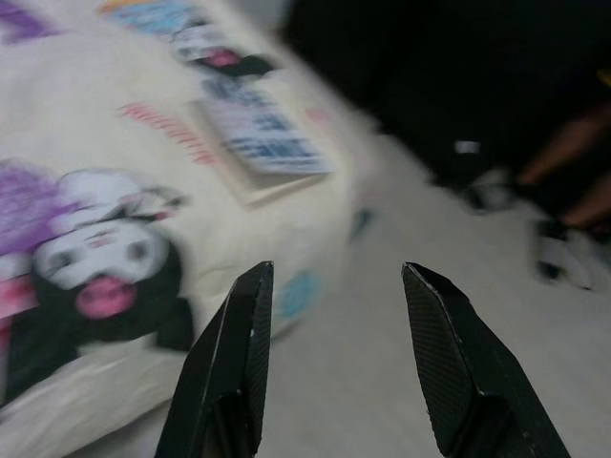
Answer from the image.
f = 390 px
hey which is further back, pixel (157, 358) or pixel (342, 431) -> Pixel (342, 431).
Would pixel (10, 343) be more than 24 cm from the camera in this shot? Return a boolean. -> True
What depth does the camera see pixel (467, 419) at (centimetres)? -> 7 cm.
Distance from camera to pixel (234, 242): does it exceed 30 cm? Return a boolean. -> True
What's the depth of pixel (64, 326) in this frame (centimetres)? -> 34 cm.
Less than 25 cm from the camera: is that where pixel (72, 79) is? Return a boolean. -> False
